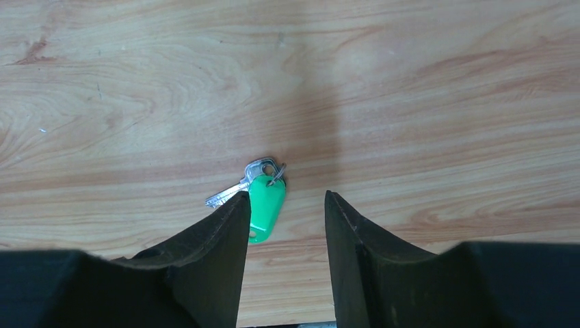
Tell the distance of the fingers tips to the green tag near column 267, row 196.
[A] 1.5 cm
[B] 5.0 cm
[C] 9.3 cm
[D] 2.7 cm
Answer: D
